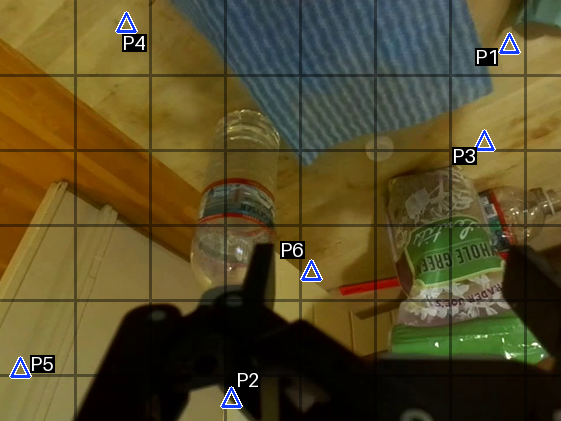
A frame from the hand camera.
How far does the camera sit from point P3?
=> 41.9 centimetres
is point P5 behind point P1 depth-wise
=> yes
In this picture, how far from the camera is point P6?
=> 59.1 centimetres
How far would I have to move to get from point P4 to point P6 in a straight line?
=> 37.4 centimetres
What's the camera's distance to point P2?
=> 11.2 centimetres
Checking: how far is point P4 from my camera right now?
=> 34.4 centimetres
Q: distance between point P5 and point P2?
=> 158.7 centimetres
